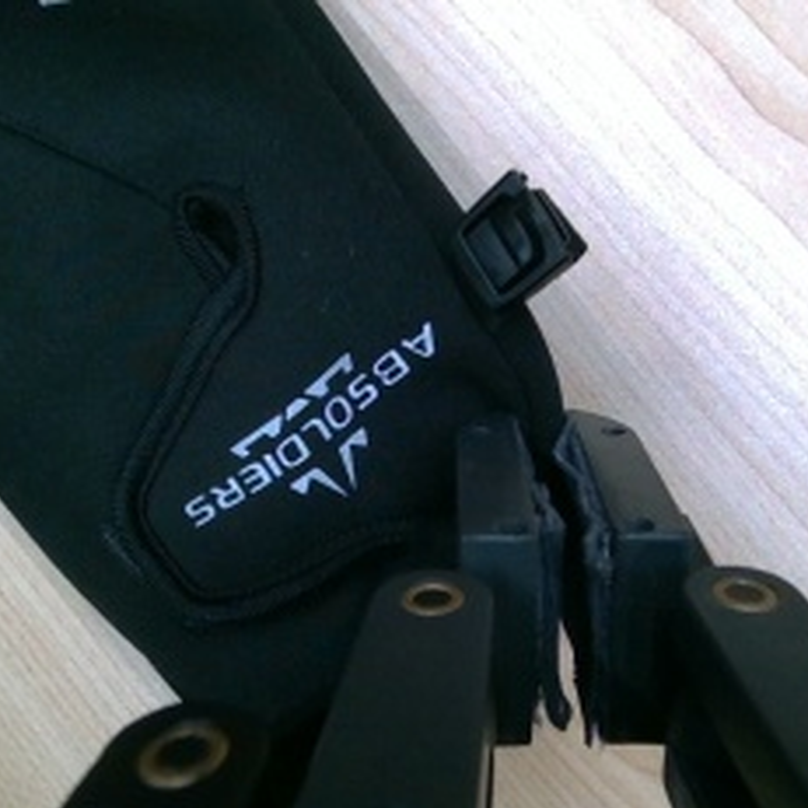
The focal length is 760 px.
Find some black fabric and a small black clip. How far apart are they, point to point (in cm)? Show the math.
Black fabric: pixel (117, 218), depth ≈ 11.0 cm
Small black clip: pixel (519, 246), depth ≈ 9.5 cm
Difference across the image ≈ 5.8 cm
Depth difference = 11.0 - 9.5 = 1.5 cm
Straight-line distance = sqrt(difference across the image^2 + depth difference^2) = sqrt(5.8^2 + 1.5^2) = 6.0 cm
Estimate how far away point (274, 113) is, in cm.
10.5
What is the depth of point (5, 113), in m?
0.111
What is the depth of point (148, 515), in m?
0.106
